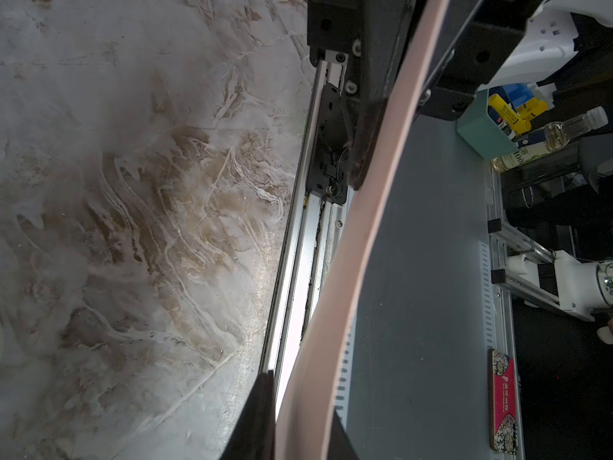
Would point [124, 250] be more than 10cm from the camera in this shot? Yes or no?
yes
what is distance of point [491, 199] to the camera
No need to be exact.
around 70cm
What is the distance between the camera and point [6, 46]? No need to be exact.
around 24cm
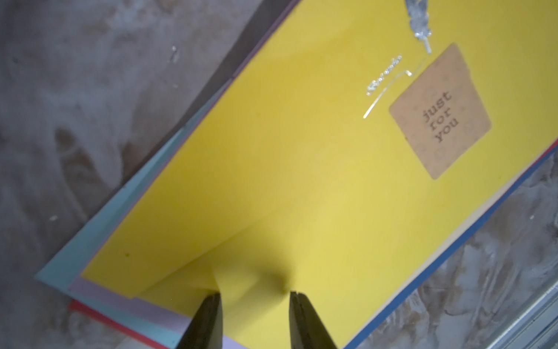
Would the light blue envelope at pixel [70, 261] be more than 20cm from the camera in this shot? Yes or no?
no
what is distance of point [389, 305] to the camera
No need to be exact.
around 14cm
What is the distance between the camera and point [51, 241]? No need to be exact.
around 7cm
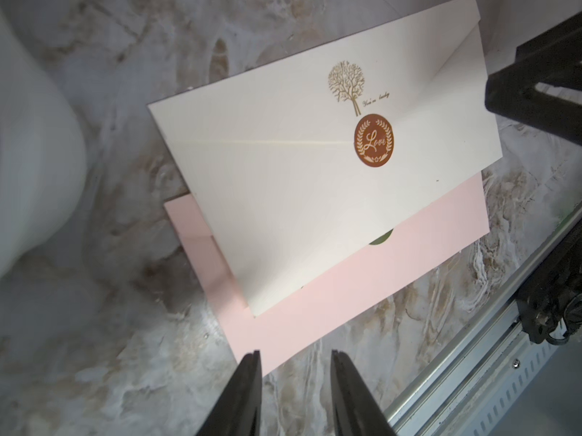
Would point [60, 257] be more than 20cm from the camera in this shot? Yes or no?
no
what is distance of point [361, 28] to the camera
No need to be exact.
around 14cm
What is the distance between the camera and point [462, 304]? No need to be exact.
around 21cm
